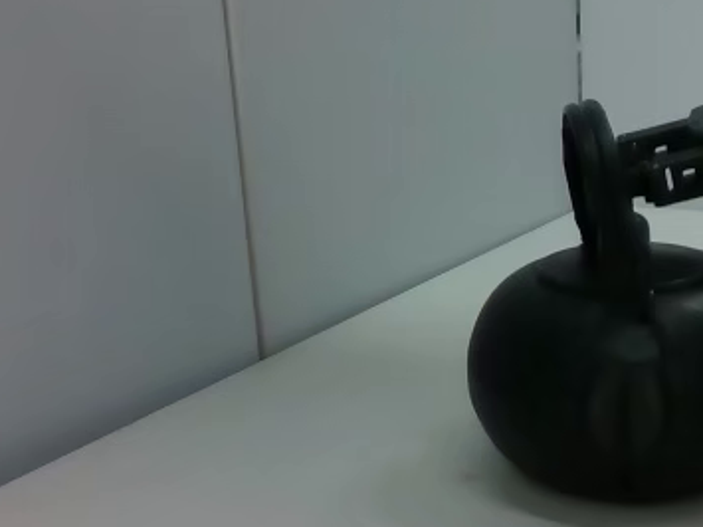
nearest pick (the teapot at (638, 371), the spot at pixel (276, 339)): the teapot at (638, 371)
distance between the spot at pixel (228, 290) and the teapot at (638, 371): 0.29m
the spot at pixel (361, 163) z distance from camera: 0.75m
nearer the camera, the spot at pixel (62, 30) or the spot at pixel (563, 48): the spot at pixel (62, 30)
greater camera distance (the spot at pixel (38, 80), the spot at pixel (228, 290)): the spot at pixel (228, 290)
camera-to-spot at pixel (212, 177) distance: 0.64m
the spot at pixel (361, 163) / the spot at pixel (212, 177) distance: 0.13m
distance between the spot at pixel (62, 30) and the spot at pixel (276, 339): 0.23m
